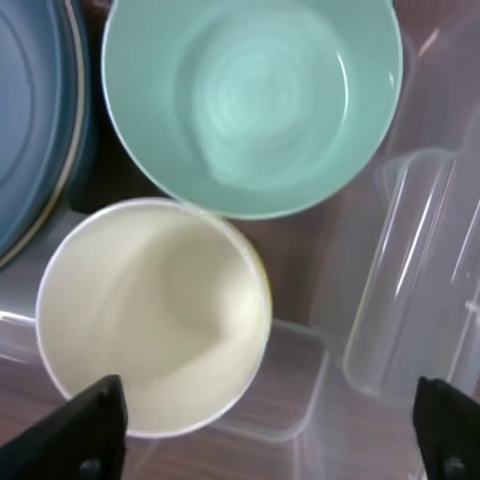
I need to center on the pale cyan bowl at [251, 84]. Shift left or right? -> Left
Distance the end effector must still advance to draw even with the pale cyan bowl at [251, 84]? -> ~16.0 centimetres
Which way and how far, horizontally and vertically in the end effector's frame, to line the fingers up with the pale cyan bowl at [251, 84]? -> Left by 1.6 centimetres; up by 5.1 centimetres
